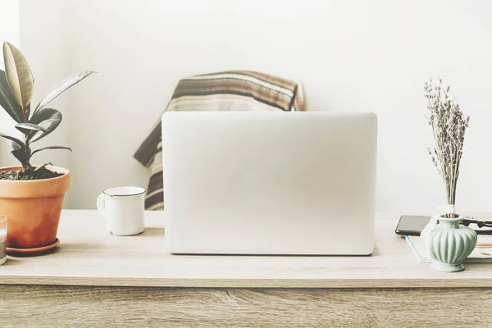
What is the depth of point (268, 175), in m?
1.714
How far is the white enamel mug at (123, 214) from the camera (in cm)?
184.3
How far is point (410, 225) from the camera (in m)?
1.857
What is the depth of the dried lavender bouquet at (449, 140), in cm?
163.8
